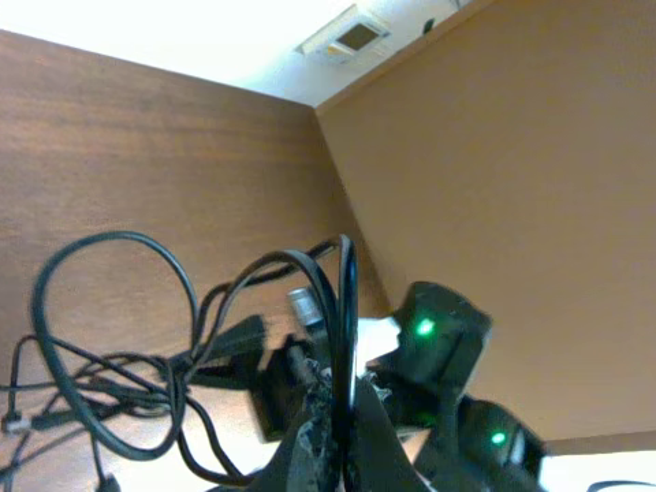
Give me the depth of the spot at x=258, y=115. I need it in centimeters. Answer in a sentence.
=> Looking through the camera, the spot at x=258, y=115 is about 83.4 centimetres away.
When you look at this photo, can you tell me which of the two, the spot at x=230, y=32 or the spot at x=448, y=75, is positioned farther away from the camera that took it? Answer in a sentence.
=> Of the spot at x=230, y=32 and the spot at x=448, y=75, the one with the larger depth is the spot at x=448, y=75.
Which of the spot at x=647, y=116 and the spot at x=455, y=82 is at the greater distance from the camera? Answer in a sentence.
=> From the camera's viewpoint, the farther of the spot at x=647, y=116 and the spot at x=455, y=82 is the spot at x=455, y=82.
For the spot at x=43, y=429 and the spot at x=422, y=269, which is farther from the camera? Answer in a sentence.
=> Comparing the spot at x=43, y=429 with the spot at x=422, y=269, the object at greater depth is the spot at x=422, y=269.
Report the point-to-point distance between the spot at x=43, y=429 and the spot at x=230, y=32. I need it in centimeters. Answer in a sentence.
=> The spot at x=43, y=429 and the spot at x=230, y=32 sit about 54.6 centimetres from each other.
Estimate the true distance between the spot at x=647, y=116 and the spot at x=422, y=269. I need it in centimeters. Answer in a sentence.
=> The spot at x=647, y=116 and the spot at x=422, y=269 sit about 46.4 centimetres from each other.
